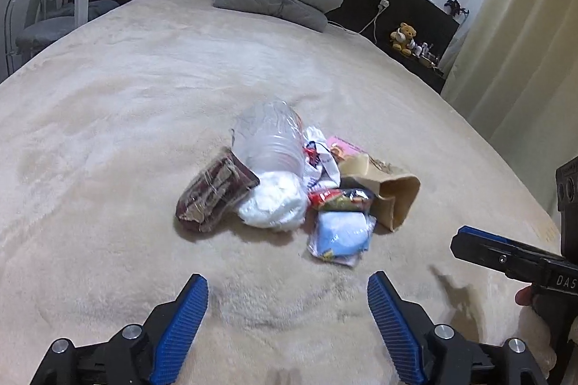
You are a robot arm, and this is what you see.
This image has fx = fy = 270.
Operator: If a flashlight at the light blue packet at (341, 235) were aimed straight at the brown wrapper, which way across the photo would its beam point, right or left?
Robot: left
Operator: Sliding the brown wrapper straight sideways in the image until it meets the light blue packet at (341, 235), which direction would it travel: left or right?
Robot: right
